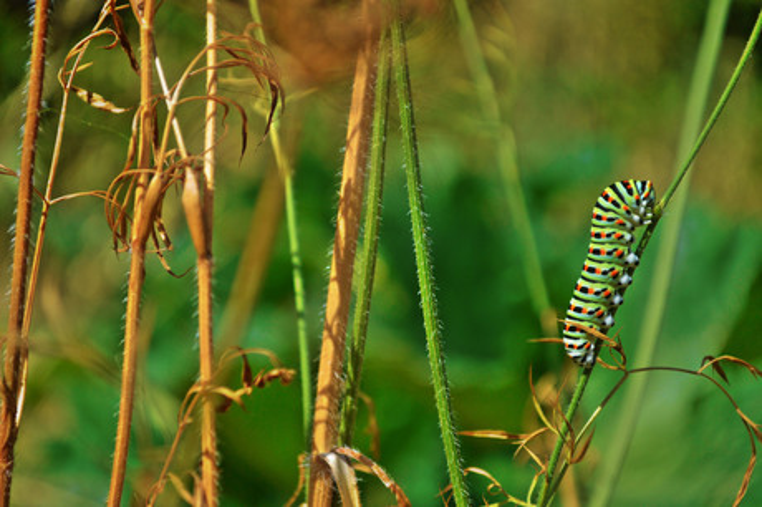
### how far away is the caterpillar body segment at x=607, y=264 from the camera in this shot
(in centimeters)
roughly 26.8 cm

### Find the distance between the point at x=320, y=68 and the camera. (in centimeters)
roughly 28.1 cm

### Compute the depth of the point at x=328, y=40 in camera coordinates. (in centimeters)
roughly 27.1 cm

